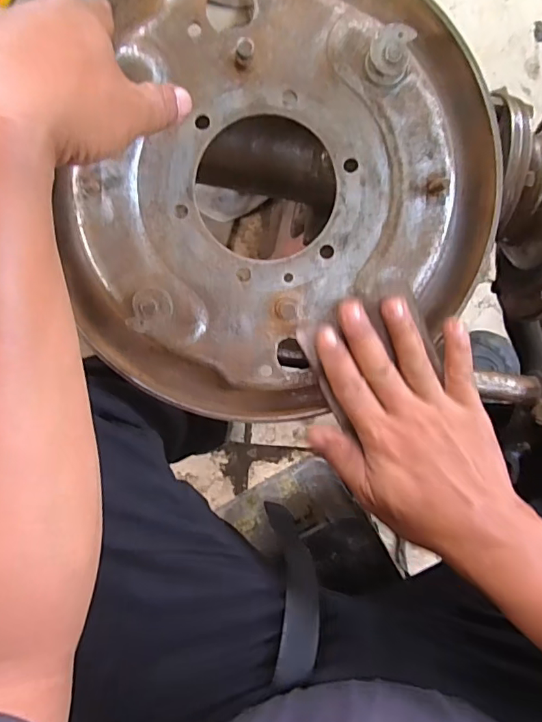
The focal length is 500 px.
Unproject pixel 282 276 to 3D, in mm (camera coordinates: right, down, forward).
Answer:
(8, -57, 337)

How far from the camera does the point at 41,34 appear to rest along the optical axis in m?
0.185

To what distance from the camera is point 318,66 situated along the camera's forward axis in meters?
0.318

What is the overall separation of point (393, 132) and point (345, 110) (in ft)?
0.112

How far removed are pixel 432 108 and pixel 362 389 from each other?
185 millimetres

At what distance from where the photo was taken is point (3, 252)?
178mm

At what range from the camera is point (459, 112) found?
0.341m

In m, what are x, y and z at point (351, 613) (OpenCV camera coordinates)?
(0.063, 0.200, 0.407)

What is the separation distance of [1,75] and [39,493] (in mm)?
151

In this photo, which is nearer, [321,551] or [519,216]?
[519,216]

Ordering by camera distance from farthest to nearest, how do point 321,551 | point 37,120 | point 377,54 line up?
point 321,551
point 377,54
point 37,120

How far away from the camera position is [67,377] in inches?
7.96

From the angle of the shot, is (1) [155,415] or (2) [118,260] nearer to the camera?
(2) [118,260]

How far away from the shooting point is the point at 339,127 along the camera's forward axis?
1.066ft

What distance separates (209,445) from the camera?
0.620 metres

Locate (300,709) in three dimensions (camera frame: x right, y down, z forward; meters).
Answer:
(0.017, 0.206, 0.303)

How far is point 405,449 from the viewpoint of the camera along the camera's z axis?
1.025 feet

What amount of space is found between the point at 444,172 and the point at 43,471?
0.294m

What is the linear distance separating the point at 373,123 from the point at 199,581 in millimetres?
307

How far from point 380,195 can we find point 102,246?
185 mm

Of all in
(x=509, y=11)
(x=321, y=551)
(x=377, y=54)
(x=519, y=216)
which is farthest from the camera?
(x=509, y=11)

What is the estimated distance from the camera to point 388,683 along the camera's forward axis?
1.097ft

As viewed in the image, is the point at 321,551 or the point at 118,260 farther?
the point at 321,551
